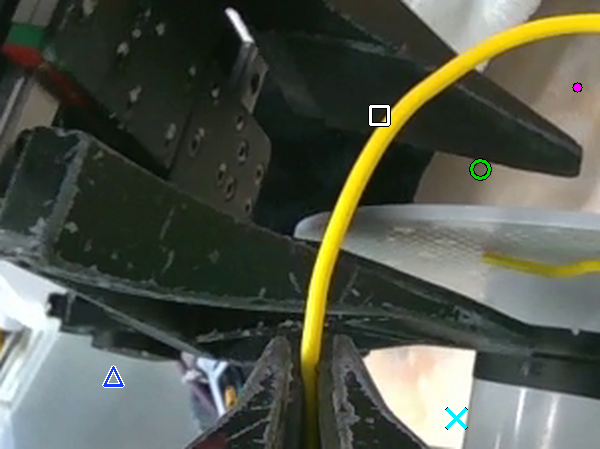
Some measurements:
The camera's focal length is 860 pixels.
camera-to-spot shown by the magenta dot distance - 414 millimeters.
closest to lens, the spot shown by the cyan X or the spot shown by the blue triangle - The spot shown by the cyan X.
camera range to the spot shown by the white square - 216 millimeters.
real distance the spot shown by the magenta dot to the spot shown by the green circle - 68 millimeters.
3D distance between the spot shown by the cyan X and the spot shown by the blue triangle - 420 millimeters.
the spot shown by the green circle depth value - 455 millimeters.
